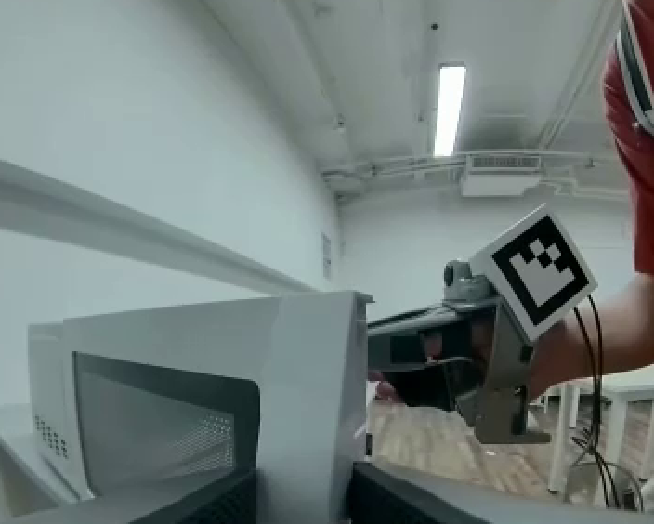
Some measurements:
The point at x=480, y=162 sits 3.3m from the camera.
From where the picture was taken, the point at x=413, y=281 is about 3.9m away.
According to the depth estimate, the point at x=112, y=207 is 0.9m from the camera.
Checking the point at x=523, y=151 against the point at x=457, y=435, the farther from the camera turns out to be the point at x=523, y=151.
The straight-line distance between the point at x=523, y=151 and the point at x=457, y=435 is 3.1m.
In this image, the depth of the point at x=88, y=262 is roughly 0.9m.
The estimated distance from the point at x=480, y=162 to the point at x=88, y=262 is 3.9m.
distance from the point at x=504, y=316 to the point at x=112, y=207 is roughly 1.2m
